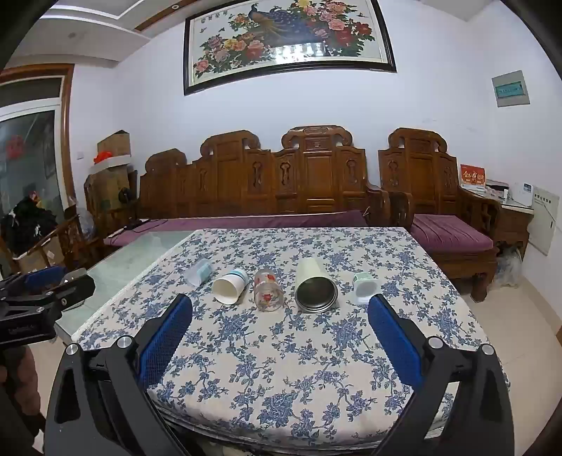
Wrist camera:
Query: How far from the camera would you say the spot at pixel (x=224, y=159) is?
Result: about 1.65 metres
Query: Can you tell me which is farther away, the spot at pixel (x=116, y=195) or the spot at pixel (x=317, y=253)?
Result: the spot at pixel (x=116, y=195)
Query: From the camera's point of view, which is nearer: the spot at pixel (x=184, y=72) or the spot at pixel (x=464, y=202)?
Result: the spot at pixel (x=464, y=202)
Query: Estimate depth: the spot at pixel (x=396, y=290).
Result: about 0.47 metres
Query: What depth would a depth sensor at the camera report for the spot at pixel (x=276, y=122)?
Result: about 1.51 metres
